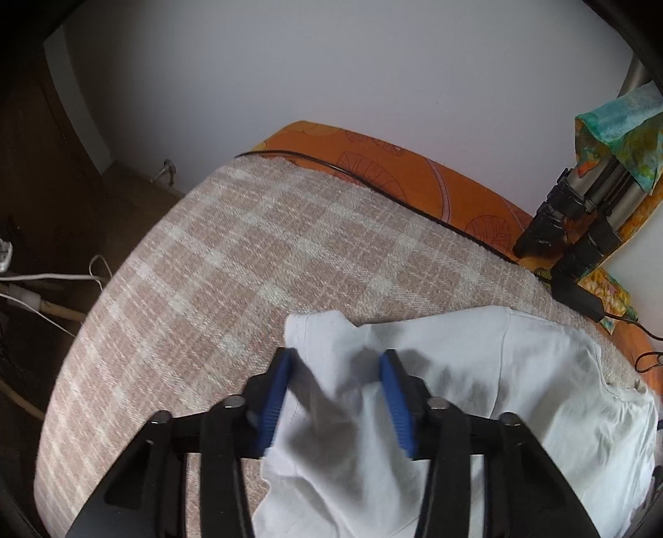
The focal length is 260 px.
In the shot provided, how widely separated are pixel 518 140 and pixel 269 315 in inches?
10.05

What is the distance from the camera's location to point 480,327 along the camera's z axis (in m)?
0.134

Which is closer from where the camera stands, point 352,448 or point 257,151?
point 352,448

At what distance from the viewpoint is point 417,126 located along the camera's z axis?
20.8 cm

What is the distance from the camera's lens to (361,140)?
9.39 inches

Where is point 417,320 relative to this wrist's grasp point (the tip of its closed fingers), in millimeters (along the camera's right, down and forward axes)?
(48, -16, 10)

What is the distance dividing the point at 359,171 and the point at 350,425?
198 mm

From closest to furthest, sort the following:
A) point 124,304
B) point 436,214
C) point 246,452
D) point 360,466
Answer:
point 246,452 < point 360,466 < point 124,304 < point 436,214

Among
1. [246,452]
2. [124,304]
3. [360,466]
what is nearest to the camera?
[246,452]

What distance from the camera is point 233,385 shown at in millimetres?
128

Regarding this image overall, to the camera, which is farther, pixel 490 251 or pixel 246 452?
pixel 490 251

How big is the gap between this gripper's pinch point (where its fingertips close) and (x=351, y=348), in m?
0.017

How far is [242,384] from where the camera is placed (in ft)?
0.421

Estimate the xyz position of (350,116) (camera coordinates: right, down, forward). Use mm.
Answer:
(20, -184, 235)

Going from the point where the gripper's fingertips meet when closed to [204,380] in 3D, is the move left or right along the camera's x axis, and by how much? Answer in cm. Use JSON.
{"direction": "left", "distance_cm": 7.6}

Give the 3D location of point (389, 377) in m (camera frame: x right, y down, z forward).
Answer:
(0.024, 0.038, 0.098)

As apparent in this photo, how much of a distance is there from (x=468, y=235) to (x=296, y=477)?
20.1cm

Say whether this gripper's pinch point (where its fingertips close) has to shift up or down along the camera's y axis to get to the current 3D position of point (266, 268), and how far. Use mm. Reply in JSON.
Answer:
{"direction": "up", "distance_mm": 47}

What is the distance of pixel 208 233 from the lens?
0.174 m

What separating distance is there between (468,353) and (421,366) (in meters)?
0.030

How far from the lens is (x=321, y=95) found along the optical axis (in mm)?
228

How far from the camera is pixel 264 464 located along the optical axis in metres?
0.106

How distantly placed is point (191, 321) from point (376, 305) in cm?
11.6

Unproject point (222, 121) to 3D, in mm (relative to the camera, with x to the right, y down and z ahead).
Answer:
(-182, -268, 330)

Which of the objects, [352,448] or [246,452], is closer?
[246,452]

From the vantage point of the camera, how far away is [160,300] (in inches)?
5.85

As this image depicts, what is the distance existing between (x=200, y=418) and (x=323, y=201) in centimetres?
16.6
